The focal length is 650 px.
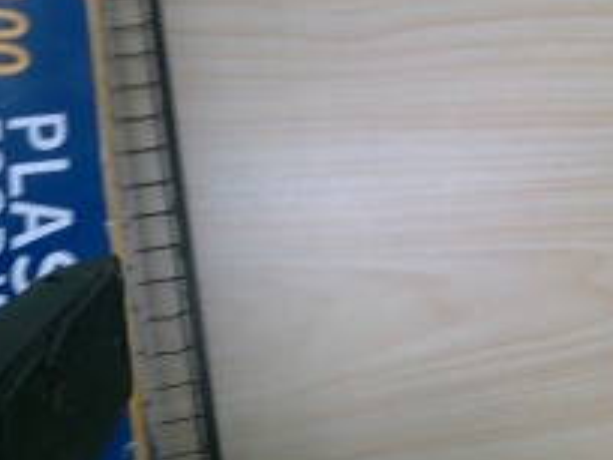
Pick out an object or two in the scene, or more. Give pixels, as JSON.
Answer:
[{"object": "wire basket", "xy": [172, 263]}]

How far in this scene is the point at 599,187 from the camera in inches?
11.20

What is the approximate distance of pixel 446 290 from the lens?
0.873 feet

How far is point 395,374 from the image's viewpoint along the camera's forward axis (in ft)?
0.844

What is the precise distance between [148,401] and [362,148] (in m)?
0.130

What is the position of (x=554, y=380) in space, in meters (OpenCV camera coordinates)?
(0.103, 0.062, 0.267)

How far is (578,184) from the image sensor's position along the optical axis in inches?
11.15

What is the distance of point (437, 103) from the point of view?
280 mm

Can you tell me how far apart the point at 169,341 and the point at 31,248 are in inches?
3.96

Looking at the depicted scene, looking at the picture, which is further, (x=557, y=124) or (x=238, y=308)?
(x=557, y=124)

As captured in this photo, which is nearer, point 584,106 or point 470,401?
point 470,401

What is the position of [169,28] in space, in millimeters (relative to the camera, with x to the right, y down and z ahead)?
(-56, -82, 269)

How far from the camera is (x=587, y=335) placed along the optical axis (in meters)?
0.272

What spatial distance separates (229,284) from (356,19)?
0.411 feet

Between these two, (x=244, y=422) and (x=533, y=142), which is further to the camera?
(x=533, y=142)

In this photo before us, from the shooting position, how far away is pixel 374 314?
260mm

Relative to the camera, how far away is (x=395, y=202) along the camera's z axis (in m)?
0.269

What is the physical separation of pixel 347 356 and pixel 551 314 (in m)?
0.090
